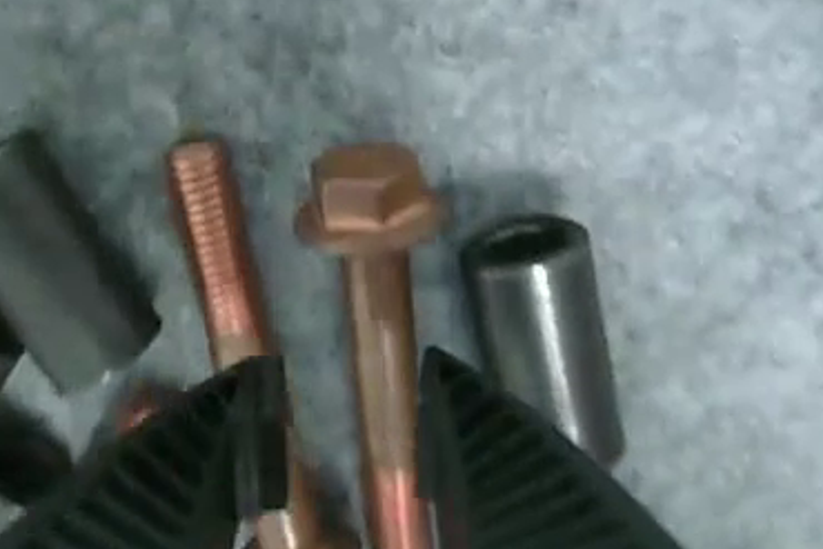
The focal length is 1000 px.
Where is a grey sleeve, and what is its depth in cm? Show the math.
Position in the image: (548, 330)
Endpoints: (485, 355), (605, 334)
Span in the image = √((605 − 485)² + (355 − 334)²) = 122 px
Real span ≈ 1.6 cm
Distance = focal length × real span / span in the image = 1000 × 1.6 / 122 = 13.1 cm
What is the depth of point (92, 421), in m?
0.160
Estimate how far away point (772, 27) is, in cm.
13.5
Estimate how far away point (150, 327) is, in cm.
14.2
